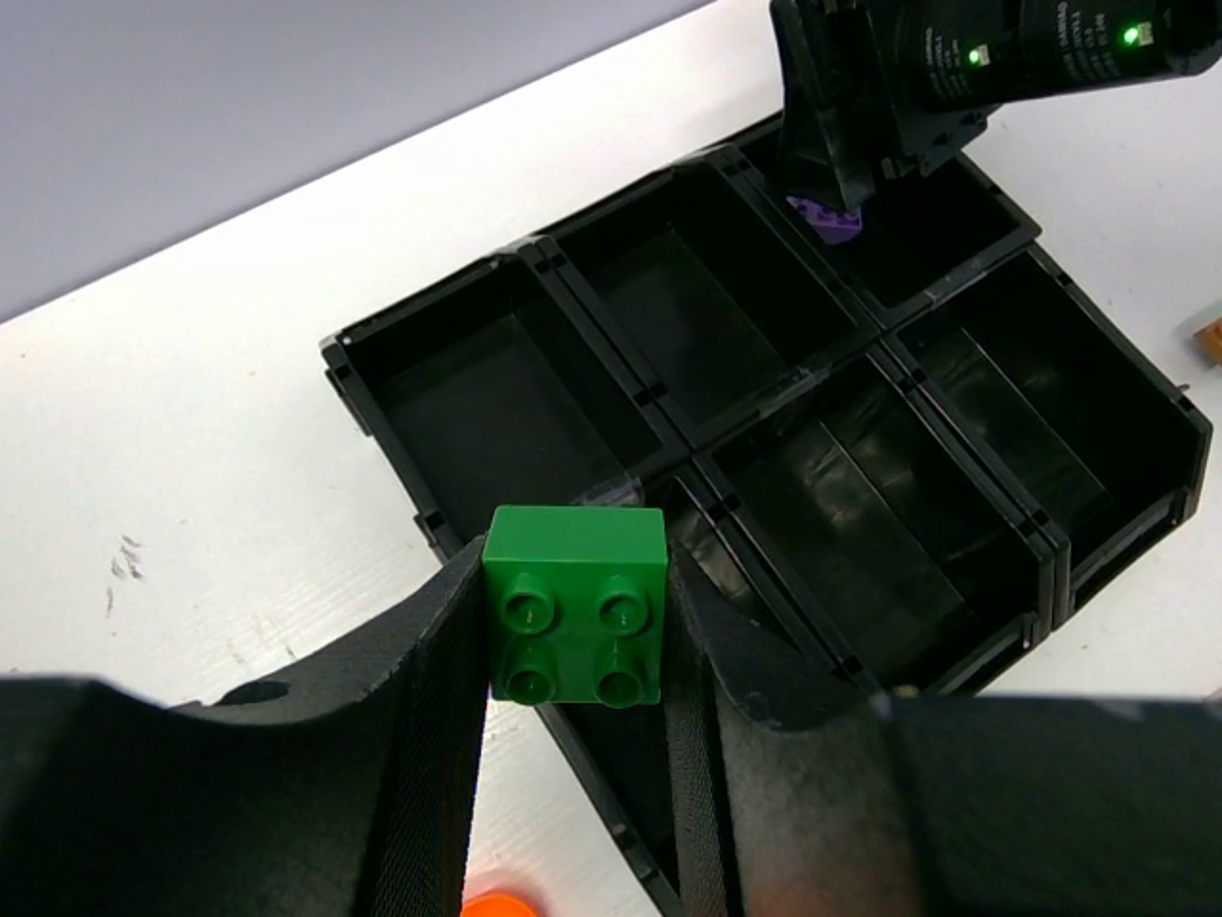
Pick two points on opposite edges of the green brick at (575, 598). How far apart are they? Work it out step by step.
Real span ≈ 3.6 cm
Edge pixels: (575, 507), (575, 702)
Span in the image = 702 − 507 = 195 px
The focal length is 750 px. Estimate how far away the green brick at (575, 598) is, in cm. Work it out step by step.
Distance = focal length × real span ÷ span in the image = 750 × 3.6 ÷ 195 = 13.8 cm
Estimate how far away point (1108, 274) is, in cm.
50.1
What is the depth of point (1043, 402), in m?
0.451
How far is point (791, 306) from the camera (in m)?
0.414
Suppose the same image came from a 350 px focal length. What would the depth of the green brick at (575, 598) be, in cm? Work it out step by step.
Distance = focal length × real span ÷ span in the image = 350 × 3.6 ÷ 195 = 6.5 cm
